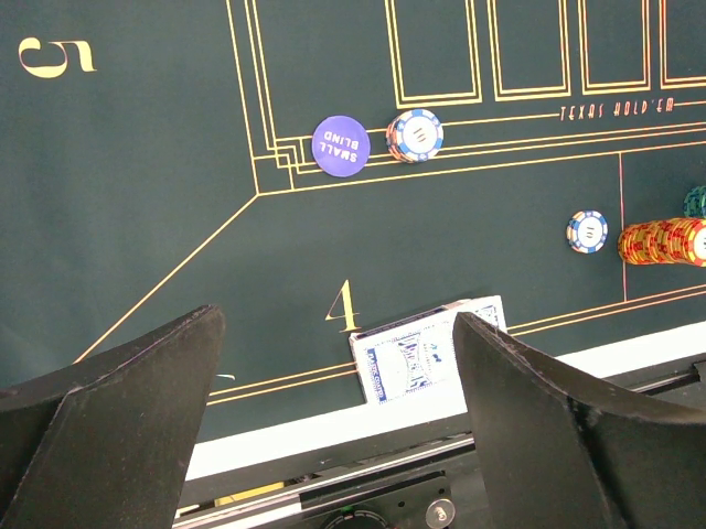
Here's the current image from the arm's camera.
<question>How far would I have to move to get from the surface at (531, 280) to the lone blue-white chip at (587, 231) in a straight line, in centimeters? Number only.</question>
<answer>7.1</answer>
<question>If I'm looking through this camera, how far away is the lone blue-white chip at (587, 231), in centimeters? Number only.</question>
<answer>40.8</answer>
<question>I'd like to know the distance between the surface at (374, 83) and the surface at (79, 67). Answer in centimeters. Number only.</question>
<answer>21.3</answer>
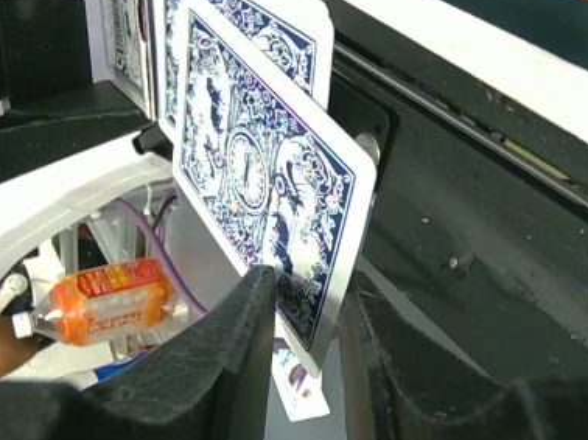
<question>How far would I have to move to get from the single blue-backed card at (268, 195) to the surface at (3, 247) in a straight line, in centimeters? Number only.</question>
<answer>38.8</answer>
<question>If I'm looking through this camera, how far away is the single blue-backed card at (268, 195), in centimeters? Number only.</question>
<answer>14.3</answer>
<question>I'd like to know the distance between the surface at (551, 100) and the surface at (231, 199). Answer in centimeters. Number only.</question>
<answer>23.4</answer>
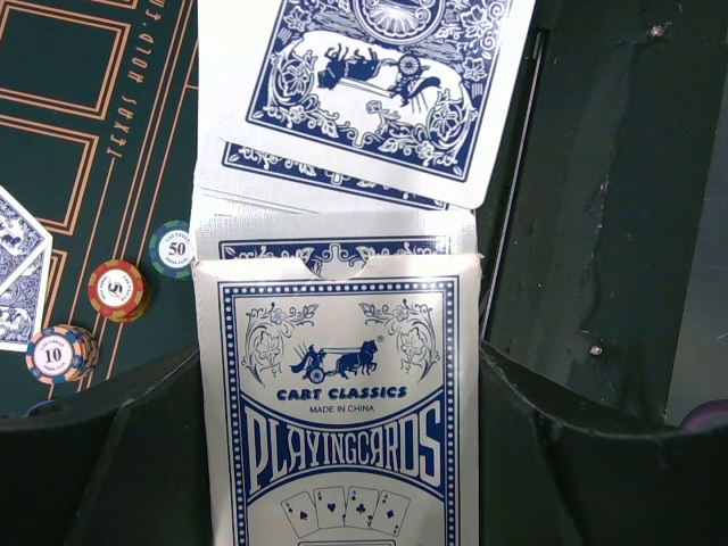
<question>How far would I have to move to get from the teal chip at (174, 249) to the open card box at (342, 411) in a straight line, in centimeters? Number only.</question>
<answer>24.3</answer>
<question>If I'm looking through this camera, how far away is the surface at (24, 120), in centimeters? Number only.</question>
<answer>34.3</answer>
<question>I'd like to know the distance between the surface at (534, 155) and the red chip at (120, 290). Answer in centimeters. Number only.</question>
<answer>31.5</answer>
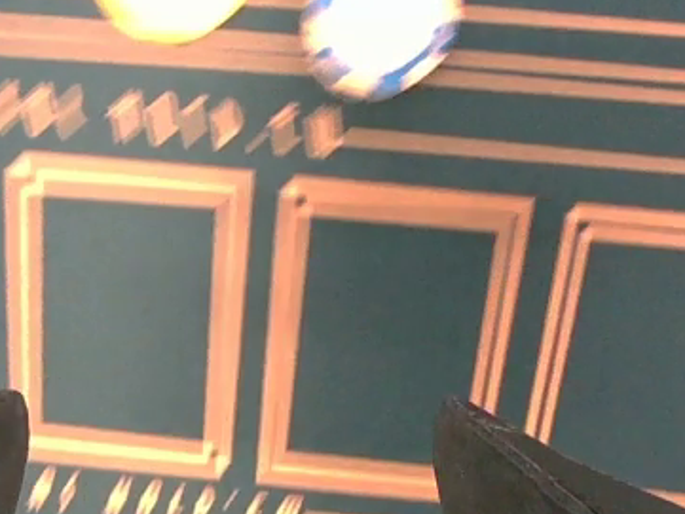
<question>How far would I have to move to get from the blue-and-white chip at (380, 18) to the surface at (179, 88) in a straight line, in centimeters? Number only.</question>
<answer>6.6</answer>
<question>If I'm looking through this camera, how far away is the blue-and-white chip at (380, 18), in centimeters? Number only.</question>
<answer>22.1</answer>
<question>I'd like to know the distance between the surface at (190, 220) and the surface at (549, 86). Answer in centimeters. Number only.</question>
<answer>12.0</answer>
